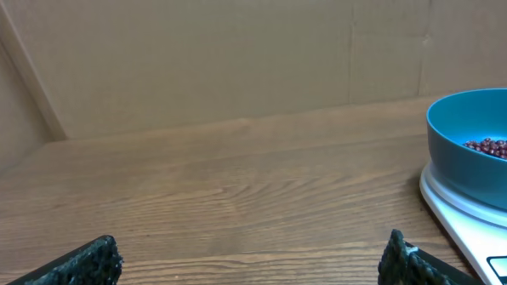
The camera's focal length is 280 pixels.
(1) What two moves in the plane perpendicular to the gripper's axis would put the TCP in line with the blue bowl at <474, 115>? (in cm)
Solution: right: 26.8, down: 3.2
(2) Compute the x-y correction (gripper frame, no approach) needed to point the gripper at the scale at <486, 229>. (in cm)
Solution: right: 21.7, down: 10.4
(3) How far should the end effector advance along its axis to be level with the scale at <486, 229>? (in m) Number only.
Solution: 0.129
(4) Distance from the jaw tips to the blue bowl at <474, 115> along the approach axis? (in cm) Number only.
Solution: 25.1
